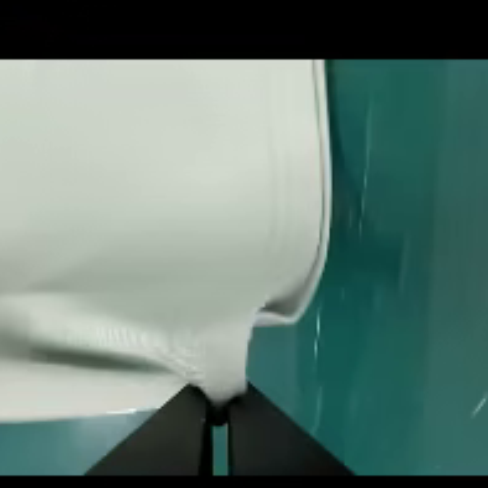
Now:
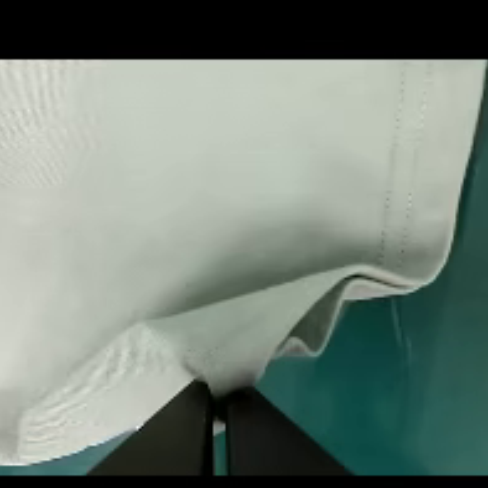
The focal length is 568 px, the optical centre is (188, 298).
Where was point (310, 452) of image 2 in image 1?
on the gripper
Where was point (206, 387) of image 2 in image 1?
on the gripper
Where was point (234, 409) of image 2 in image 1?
on the gripper
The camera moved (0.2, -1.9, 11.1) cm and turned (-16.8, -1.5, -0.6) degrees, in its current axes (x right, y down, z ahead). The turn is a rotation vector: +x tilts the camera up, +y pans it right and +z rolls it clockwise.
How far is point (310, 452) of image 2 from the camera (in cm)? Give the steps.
In image 1: it moves with the camera, so can't triangulate
Depth by eye ≈ 11.2 cm
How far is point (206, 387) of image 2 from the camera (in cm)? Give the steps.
In image 1: it moves with the camera, so can't triangulate
Depth by eye ≈ 14.9 cm
